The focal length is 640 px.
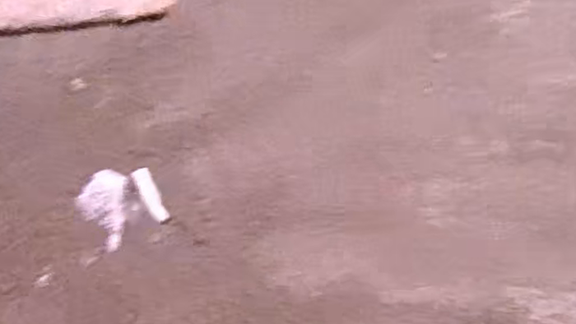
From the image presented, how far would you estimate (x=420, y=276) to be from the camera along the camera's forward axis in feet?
1.591

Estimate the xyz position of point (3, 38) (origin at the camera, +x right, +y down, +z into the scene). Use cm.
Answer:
(-23.6, -10.3, 52.1)

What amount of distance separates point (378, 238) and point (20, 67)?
12.51 inches

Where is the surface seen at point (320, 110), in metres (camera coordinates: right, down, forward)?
(0.025, -0.040, 0.507)

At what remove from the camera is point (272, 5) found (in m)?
0.518

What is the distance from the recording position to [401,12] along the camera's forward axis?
1.663 feet

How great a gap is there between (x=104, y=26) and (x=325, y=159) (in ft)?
0.690

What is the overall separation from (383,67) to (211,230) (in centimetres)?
18.3

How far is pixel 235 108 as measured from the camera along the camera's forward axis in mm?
508

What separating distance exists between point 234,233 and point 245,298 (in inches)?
1.98

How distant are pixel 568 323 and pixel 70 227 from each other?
1.215 feet

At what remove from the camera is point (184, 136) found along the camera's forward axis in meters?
0.500

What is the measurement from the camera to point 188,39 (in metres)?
0.518

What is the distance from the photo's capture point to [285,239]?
0.492 m

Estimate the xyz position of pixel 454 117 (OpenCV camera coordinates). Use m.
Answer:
(0.124, -0.033, 0.490)

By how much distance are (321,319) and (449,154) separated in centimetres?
15.7

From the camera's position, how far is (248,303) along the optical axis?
18.92 inches

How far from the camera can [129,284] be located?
1.500 feet
